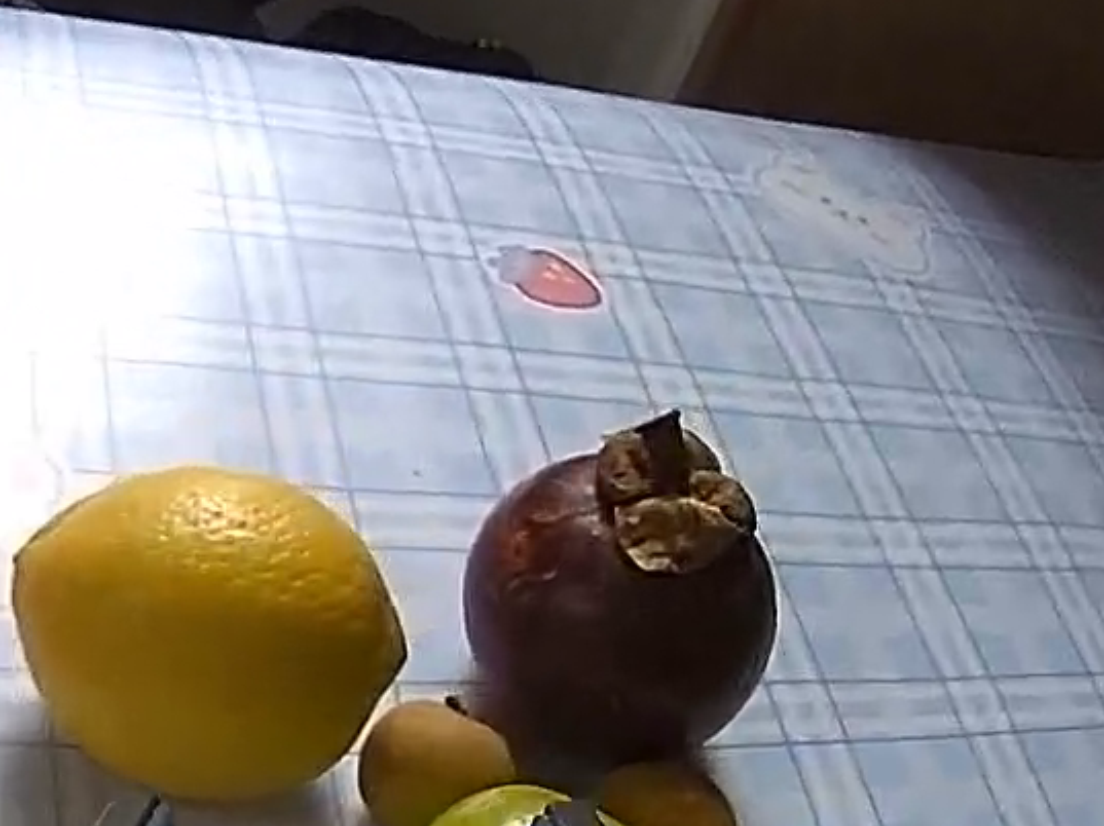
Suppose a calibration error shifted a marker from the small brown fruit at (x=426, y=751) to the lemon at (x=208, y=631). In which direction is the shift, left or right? Left.
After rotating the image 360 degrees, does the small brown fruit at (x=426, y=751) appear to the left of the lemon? No.
